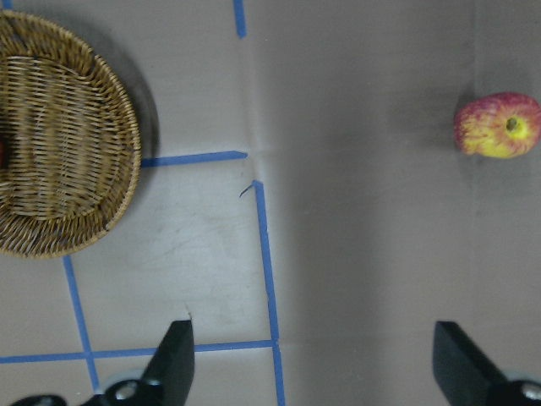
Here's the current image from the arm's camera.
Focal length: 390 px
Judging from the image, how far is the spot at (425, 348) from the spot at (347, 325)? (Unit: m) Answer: 0.105 m
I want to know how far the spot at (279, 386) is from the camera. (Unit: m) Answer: 0.508 m
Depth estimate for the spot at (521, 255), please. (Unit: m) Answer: 0.464 m
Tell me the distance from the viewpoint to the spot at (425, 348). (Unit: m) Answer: 0.493 m
